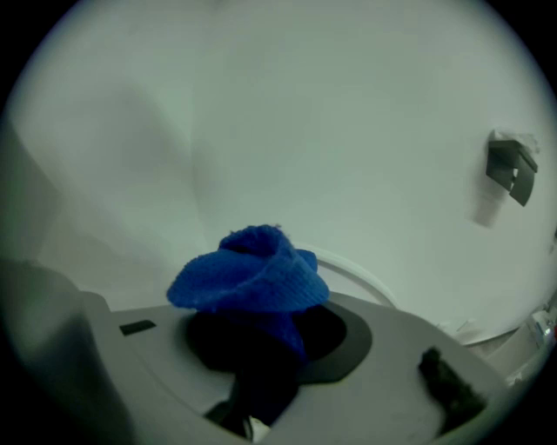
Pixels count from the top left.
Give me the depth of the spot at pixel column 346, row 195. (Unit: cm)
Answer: Close to 29.3 cm.
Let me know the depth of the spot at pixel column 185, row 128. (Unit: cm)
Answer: 41.4 cm from the camera.
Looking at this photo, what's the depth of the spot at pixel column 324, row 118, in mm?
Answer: The depth is 253 mm.
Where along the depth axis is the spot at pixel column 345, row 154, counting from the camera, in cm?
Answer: Its depth is about 26.3 cm.
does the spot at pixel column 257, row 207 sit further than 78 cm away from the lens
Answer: No
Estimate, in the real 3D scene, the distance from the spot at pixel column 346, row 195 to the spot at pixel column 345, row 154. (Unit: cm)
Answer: Somewhere around 9.6 cm.
